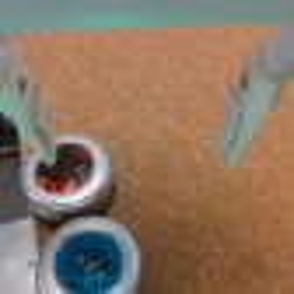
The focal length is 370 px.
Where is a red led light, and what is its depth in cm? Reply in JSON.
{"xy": [71, 166], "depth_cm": 27.0}
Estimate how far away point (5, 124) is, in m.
1.520
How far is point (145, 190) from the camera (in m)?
0.305
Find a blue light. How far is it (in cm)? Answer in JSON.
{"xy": [85, 264], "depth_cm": 22.8}
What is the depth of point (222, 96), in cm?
35.9
